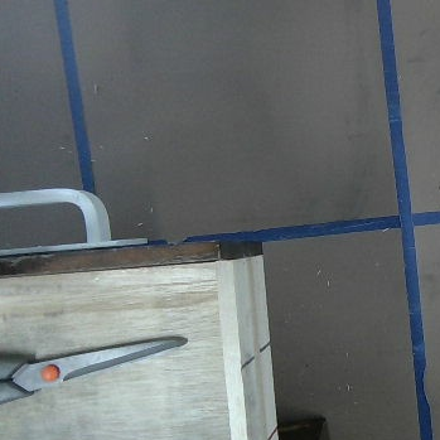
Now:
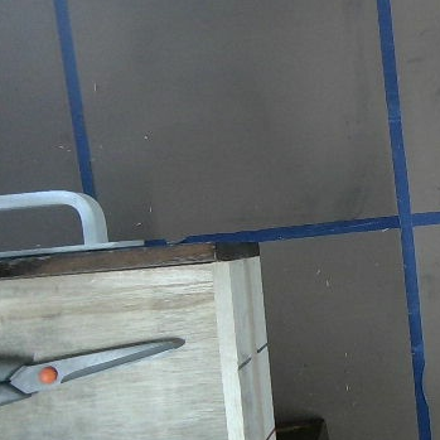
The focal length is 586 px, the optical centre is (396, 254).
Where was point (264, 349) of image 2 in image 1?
[266, 349]
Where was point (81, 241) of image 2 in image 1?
[84, 239]
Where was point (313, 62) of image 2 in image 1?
[314, 62]
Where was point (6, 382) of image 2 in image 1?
[9, 380]
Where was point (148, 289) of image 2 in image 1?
[150, 287]
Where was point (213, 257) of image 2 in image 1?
[217, 256]
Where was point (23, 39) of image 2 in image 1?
[25, 39]
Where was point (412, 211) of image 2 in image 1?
[413, 210]
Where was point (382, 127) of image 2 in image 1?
[383, 127]
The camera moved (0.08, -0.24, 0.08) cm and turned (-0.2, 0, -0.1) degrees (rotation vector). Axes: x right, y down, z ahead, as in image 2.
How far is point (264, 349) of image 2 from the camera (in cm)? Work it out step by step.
In image 1: (266, 349)
Lens distortion: small
Corrected for the turn = (266, 349) rotated by (0.2, 0, 0.1) degrees = (266, 347)
Parallax in x = 266 - 264 = 2 px, too small to triangulate
Depth by eye ≈ 34.9 cm
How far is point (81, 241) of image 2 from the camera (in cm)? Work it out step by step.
In image 1: (84, 239)
Lens distortion: small
Corrected for the turn = (84, 239) rotated by (0.2, 0, 0.1) degrees = (84, 236)
Parallax in y = 236 - 241 = -5 px, too small to triangulate
Depth by eye ≈ 46.3 cm
